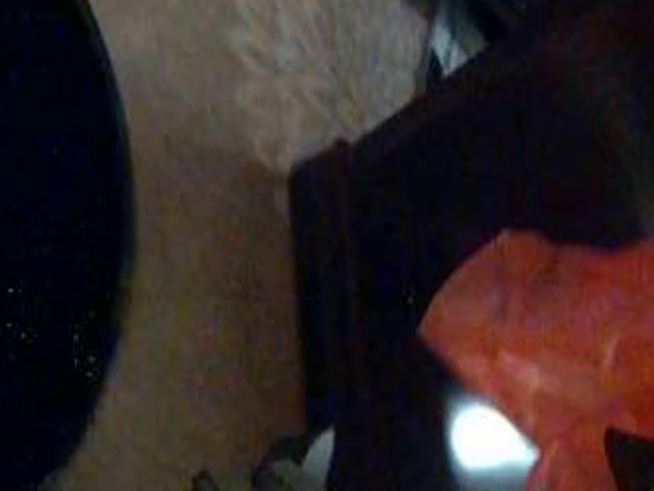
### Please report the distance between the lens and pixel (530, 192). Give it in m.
About 0.510 m

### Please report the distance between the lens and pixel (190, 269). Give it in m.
About 0.579 m

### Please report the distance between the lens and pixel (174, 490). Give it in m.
About 0.510 m

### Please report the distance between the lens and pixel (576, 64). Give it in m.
About 0.500 m

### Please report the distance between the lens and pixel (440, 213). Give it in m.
About 0.569 m

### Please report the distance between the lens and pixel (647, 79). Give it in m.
About 0.459 m

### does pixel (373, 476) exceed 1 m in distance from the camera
No

